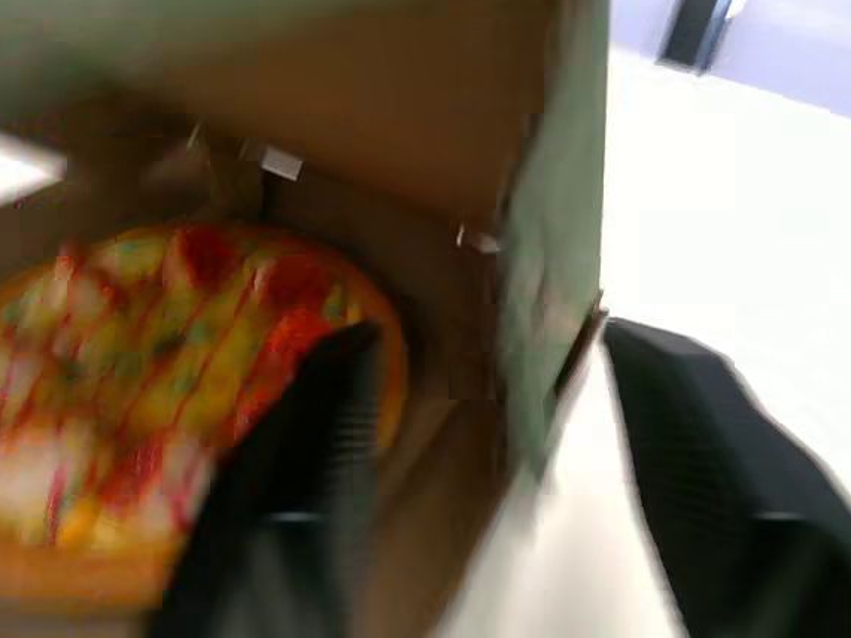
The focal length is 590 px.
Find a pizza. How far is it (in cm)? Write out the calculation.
Pixel: (145, 351)
Opposite edges: (0, 528), (242, 230)
Size in the image = √((242 − 0)² + (528 − 230)²) = 384 px
Physical size ≈ 12.5 cm
Distance = focal length × physical size / size in the image = 590 × 12.5 / 384 = 19.2 cm
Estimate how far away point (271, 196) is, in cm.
27.1
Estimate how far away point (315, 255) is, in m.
0.23
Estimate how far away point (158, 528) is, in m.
0.16
